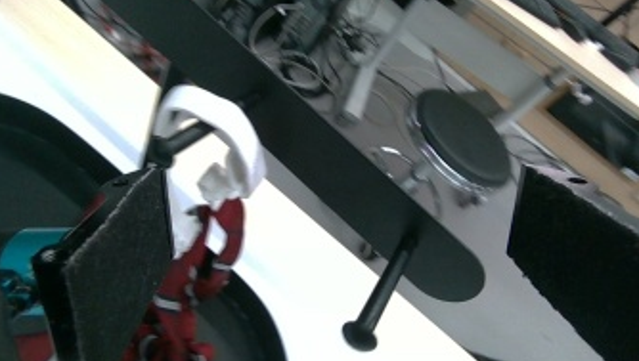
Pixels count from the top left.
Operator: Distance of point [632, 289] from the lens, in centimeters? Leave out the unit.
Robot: 7.0
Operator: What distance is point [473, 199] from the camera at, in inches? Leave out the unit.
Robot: 70.1
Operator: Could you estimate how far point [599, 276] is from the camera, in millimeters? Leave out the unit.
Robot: 76
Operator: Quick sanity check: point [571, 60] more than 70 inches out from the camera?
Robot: No
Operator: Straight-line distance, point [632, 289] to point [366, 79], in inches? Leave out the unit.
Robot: 69.8
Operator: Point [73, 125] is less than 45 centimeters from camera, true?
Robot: Yes
